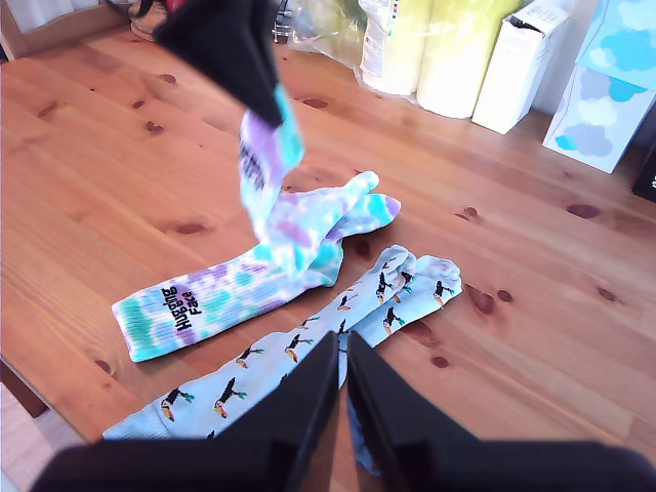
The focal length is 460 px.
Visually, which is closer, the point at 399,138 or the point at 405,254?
the point at 405,254

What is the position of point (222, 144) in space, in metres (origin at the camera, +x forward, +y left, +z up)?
(0.621, 0.150, 0.140)

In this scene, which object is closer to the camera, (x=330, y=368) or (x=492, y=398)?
(x=330, y=368)

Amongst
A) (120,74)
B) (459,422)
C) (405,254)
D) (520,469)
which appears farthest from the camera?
(120,74)

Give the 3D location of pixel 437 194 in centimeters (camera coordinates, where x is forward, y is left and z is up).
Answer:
(57.1, -12.6, 6.7)

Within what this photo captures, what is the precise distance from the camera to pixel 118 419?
0.349m

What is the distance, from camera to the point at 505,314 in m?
0.443

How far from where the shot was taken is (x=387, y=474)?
7.9 centimetres

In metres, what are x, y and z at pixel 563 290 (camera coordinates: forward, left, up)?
(0.470, -0.230, -0.042)

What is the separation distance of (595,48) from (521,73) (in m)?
0.090

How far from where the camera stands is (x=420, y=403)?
3.57 inches

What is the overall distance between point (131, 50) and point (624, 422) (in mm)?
878

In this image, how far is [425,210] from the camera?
21.58 inches

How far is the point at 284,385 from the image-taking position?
98 millimetres

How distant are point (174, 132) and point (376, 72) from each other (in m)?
0.324

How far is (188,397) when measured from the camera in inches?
13.47

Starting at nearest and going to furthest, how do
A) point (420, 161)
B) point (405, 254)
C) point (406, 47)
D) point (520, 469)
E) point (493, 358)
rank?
1. point (520, 469)
2. point (493, 358)
3. point (405, 254)
4. point (420, 161)
5. point (406, 47)

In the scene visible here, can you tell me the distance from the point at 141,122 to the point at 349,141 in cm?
28.9

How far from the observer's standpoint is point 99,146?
60.1 centimetres

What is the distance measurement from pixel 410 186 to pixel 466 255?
128 mm

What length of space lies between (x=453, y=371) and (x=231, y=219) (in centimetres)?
28.3

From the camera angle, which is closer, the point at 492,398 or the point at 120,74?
the point at 492,398

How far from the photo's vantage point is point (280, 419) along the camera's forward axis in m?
0.084
